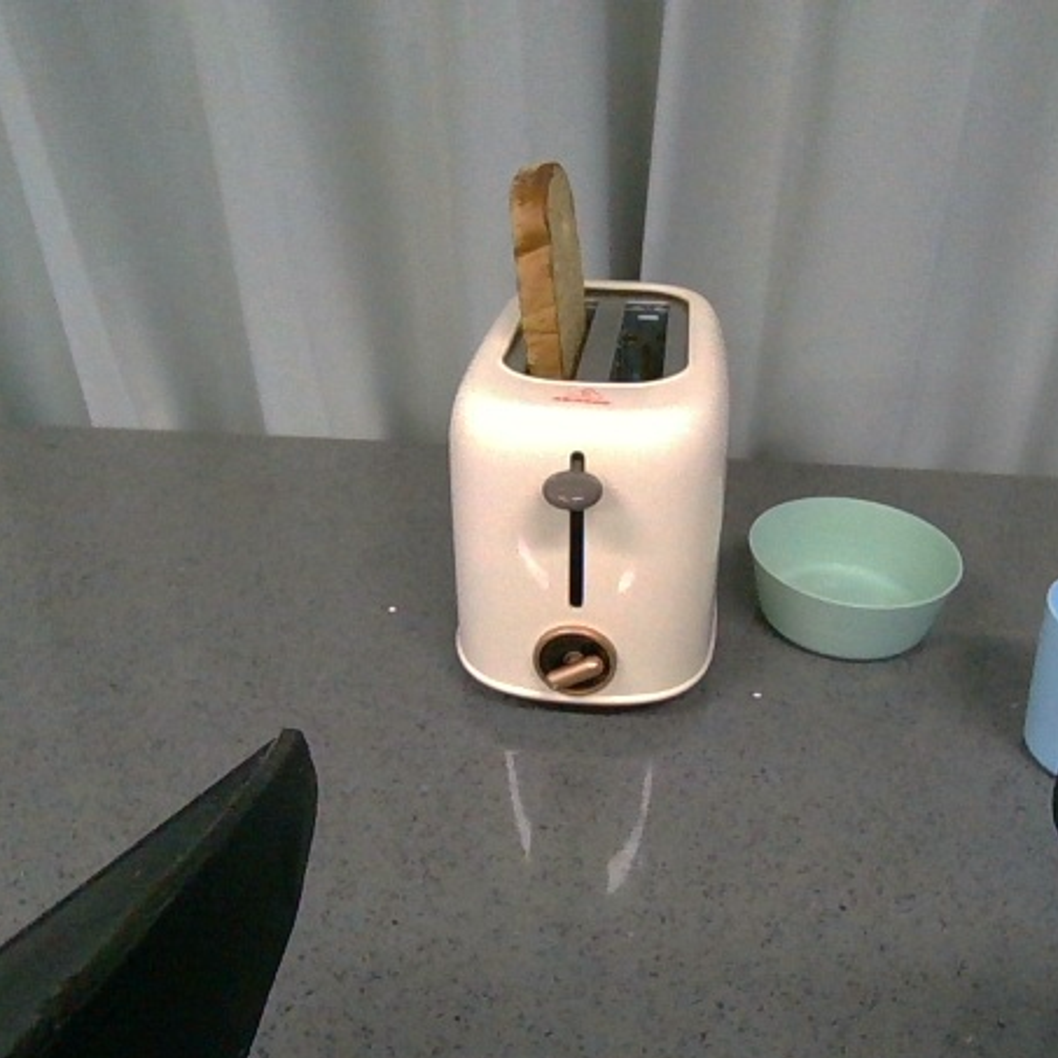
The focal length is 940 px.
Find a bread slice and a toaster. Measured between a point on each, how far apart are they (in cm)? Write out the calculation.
Bread slice: at (545, 239), depth: about 42.2 cm
Toaster: at (587, 479), depth: about 38.1 cm
Difference in the image plane: about 11.5 cm
Depth difference = 42.2 - 38.1 = 4.1 cm
Distance = sqrt(difference in the image plane^2 + depth difference^2) = sqrt(11.5^2 + 4.1^2) = 12.2 cm
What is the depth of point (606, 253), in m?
0.644
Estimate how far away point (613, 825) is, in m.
0.410
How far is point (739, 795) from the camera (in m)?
0.427
